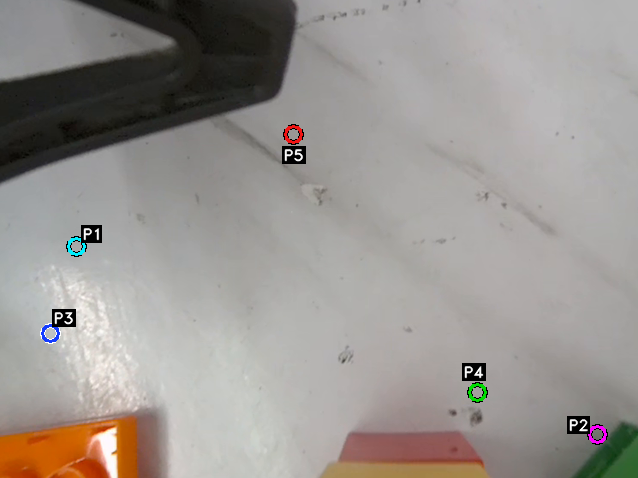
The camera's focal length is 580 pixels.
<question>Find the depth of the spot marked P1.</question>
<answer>7.0 inches</answer>
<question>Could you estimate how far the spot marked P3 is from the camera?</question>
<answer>6.9 inches</answer>
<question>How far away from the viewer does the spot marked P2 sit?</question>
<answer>6.0 inches</answer>
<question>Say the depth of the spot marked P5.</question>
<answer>6.9 inches</answer>
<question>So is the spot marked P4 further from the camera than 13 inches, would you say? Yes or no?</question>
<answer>No</answer>
